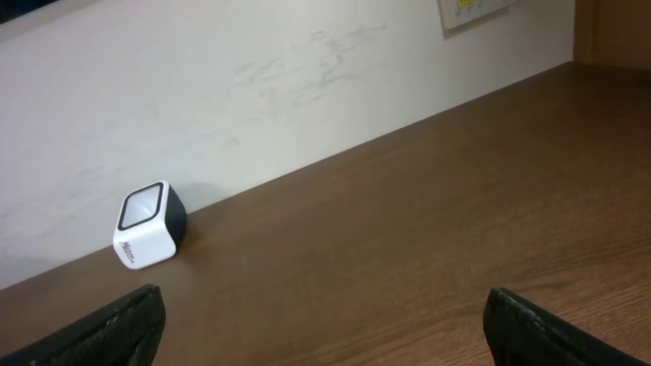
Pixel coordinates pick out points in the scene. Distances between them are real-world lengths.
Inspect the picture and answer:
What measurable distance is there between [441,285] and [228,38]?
47.9cm

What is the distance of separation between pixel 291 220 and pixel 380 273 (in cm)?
19.1

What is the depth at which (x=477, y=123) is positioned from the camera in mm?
553

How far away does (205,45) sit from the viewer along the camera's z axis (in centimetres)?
53.2

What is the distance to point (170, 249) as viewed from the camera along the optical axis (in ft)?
1.685

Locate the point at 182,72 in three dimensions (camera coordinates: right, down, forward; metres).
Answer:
(-0.232, -0.181, 0.544)

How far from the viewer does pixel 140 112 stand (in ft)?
1.834

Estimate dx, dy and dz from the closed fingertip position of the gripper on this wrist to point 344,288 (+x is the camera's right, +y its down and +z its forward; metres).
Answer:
(0.023, 0.075, 0.244)

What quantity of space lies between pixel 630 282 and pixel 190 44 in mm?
603

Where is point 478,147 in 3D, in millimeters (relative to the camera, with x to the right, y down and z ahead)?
(230, -50, 484)

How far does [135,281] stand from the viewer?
0.498 metres

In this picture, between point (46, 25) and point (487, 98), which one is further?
point (487, 98)

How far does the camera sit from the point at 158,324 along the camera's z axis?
0.092 metres

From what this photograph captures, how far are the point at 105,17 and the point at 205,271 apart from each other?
412mm

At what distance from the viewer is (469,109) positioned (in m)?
0.613

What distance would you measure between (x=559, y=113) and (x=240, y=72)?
50.6cm

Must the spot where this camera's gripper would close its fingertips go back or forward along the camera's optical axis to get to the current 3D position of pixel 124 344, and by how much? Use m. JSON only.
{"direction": "back", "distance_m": 0.017}

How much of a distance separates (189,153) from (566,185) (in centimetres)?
56.6

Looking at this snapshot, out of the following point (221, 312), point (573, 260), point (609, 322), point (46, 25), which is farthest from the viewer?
point (46, 25)

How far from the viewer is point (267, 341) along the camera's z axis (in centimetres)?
31.5

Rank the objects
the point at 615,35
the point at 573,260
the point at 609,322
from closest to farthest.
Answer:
the point at 609,322 → the point at 573,260 → the point at 615,35

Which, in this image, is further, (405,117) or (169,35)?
(405,117)

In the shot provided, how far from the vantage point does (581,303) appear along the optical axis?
0.797 feet

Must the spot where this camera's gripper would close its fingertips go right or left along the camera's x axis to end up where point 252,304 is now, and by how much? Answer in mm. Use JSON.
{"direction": "left", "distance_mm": 77}

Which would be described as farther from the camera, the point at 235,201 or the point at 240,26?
the point at 235,201

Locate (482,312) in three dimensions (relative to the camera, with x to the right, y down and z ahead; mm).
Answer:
(129, 106, 264)

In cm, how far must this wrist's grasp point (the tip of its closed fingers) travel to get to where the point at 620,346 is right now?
23.7
